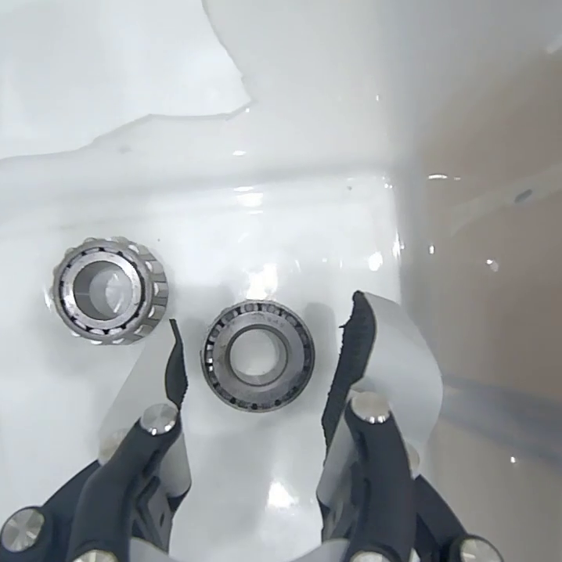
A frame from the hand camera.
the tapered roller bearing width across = 3.8 centimetres
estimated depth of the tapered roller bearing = 13.5 centimetres
